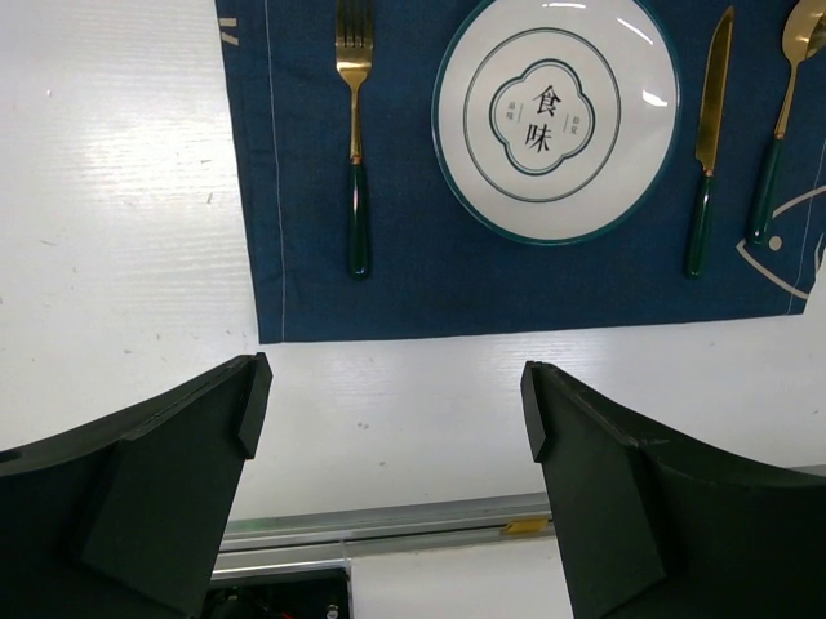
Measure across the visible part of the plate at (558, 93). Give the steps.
Actual size ~ 18.0 cm
Edge pixels: (433, 121), (676, 121)
Apparent size = 676 - 433 = 243 px
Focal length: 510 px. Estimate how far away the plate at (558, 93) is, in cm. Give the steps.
Distance = focal length * actual size / apparent size = 510 * 18.0 / 243 = 37.8 cm
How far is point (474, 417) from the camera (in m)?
0.433
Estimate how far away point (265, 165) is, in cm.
35.0
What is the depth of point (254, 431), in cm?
14.8
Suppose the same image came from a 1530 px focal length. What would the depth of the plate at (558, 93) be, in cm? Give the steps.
Distance = focal length * actual size / apparent size = 1530 * 18.0 / 243 = 113.3 cm
